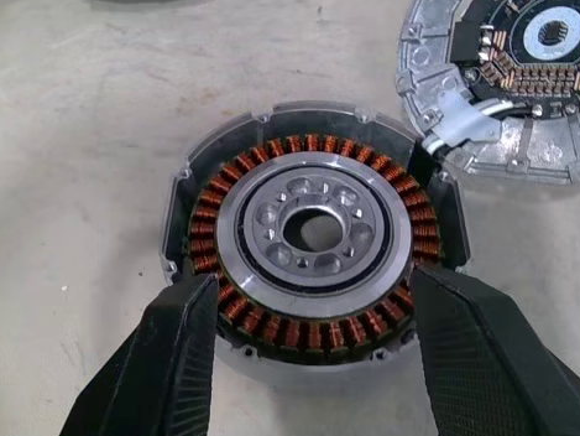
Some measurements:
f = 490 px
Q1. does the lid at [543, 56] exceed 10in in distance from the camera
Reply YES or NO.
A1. NO.

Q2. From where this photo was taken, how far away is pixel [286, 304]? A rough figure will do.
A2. The depth of pixel [286, 304] is 5in.

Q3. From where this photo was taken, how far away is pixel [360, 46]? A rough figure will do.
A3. The distance between the lens and pixel [360, 46] is 9in.

